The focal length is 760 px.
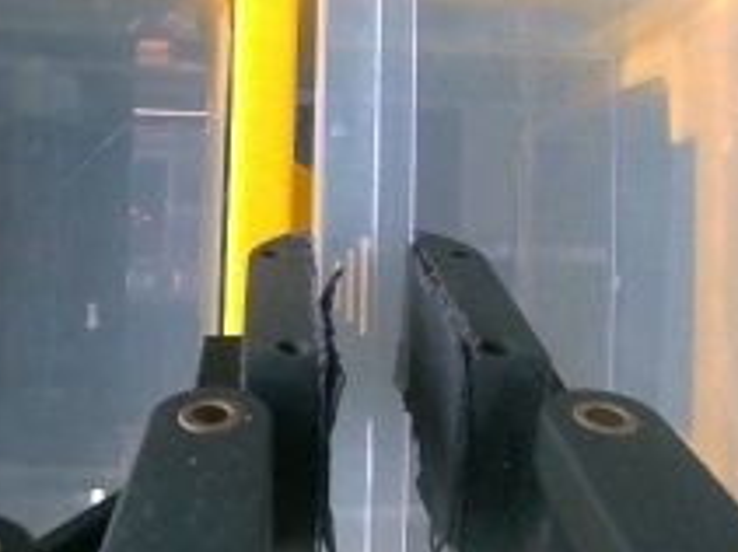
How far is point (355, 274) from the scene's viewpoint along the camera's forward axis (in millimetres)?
91

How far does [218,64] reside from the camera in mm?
152

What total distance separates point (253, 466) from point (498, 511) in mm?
30

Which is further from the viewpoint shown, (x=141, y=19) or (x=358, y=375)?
(x=141, y=19)

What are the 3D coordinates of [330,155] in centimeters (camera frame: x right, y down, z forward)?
(-0.5, -1.5, 9.2)

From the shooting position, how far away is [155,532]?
5.8 centimetres

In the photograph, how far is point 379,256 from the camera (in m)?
0.092

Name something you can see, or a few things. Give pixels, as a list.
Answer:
- drawer [603, 179]

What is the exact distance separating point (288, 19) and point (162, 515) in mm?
105

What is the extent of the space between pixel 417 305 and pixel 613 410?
2.5cm

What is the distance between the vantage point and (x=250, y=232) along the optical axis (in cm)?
13.8

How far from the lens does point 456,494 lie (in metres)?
0.083

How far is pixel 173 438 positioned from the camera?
6.9cm

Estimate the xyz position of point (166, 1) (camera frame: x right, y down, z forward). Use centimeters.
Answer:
(-4.1, -5.5, 14.7)

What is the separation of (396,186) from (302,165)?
0.177ft

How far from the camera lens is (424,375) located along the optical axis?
0.090 metres

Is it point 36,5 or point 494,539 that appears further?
point 36,5
